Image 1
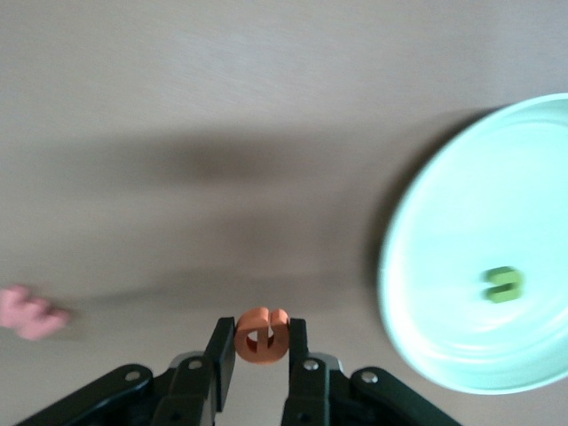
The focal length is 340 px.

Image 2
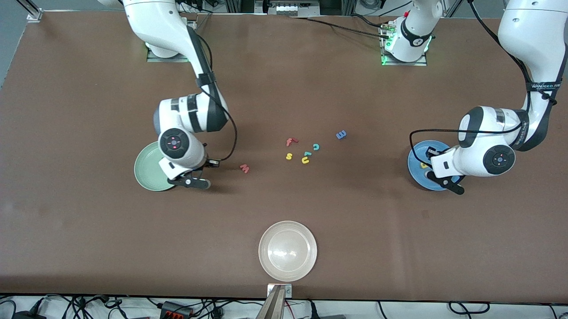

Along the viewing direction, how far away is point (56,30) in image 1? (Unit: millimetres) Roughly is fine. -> around 171 millimetres
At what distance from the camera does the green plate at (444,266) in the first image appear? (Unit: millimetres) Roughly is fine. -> around 228 millimetres
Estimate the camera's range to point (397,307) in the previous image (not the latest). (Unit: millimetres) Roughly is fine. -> around 220 millimetres
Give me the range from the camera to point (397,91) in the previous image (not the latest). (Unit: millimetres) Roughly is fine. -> around 198 millimetres
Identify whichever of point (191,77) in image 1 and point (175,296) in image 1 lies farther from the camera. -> point (175,296) in image 1
